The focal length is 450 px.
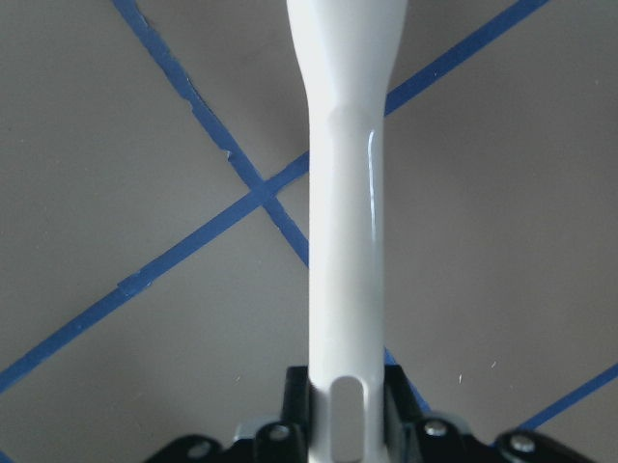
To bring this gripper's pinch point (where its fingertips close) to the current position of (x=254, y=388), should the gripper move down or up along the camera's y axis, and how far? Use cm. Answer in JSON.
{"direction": "down", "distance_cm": 4.5}

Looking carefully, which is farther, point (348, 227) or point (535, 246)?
point (535, 246)

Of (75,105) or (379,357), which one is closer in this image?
(379,357)

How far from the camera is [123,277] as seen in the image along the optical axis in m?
0.27

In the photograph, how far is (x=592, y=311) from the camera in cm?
30.1

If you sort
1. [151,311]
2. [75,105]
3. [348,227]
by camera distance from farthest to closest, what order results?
[151,311], [75,105], [348,227]

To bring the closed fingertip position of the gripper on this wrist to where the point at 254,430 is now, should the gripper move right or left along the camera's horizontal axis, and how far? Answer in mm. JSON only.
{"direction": "left", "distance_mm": 26}

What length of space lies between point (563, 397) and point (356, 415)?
0.809 feet

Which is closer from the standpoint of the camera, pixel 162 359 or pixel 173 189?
pixel 173 189

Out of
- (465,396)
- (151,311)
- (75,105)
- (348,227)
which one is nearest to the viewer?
(348,227)

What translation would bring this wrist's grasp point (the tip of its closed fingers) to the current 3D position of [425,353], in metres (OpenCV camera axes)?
(0.063, 0.023, 0.138)

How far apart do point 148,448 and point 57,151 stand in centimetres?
19.8

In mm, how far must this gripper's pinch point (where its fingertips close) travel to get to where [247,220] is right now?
133

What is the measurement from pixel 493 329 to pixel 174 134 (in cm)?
23.6

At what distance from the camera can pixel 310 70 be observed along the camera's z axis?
5.67 inches

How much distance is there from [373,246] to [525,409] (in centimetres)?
25.2

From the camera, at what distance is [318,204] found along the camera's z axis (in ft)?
0.47

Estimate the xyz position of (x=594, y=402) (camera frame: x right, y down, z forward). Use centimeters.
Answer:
(20.2, 12.6, 32.1)

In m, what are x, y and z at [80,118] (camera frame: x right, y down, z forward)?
(-0.126, -0.060, 0.240)

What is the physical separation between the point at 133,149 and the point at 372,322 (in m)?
0.18

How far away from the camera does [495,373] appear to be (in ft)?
1.00

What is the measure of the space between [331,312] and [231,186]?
14.1 cm

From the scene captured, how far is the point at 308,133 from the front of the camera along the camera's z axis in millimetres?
254

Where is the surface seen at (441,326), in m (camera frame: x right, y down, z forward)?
(0.084, 0.065, 0.293)

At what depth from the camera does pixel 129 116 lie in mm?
243

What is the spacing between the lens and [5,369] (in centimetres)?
27.4

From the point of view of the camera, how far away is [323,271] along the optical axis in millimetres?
140
